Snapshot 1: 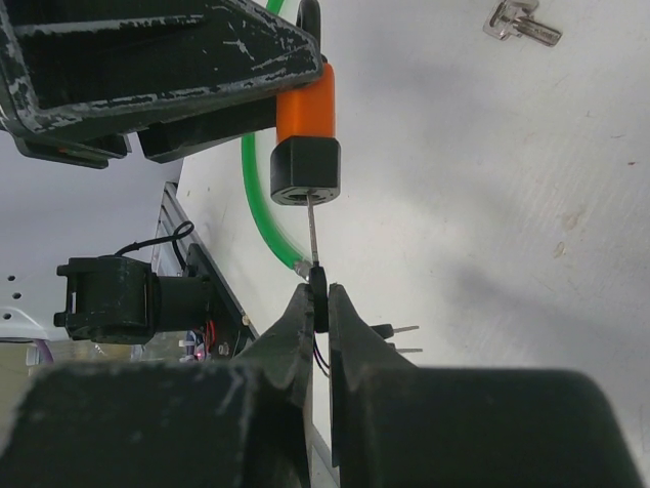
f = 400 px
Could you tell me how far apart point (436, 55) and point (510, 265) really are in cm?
Around 12.6cm.
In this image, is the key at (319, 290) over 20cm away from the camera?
No
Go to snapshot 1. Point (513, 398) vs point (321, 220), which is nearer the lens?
Point (513, 398), by the look of it.
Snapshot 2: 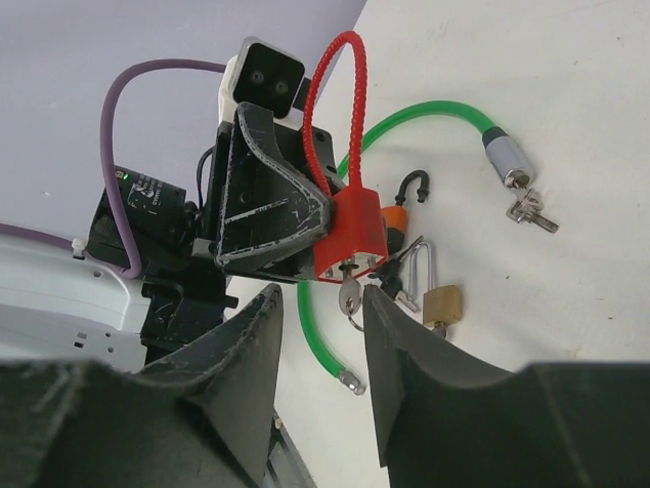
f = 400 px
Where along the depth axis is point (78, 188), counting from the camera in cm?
It's about 63.6cm away.
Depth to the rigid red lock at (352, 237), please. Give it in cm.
Approximately 15.3cm.
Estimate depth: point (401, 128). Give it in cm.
Its depth is about 44.6cm.
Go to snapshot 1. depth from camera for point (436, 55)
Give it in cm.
Its depth is about 22.4cm.
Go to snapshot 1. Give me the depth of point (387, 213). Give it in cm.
It's 24.5cm away.
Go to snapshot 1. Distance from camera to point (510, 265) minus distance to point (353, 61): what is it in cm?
Close to -10.7cm.
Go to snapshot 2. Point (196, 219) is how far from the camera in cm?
Close to 29.3cm.
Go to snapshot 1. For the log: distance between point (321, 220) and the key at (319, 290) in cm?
It's about 17.0cm.
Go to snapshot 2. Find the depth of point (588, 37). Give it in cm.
About 29.1cm from the camera.
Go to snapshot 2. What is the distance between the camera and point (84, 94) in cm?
Approximately 60.7cm.
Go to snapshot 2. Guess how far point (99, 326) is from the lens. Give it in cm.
Looks like 34.0cm.
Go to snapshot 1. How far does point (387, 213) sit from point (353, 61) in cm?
They're about 12.1cm apart.
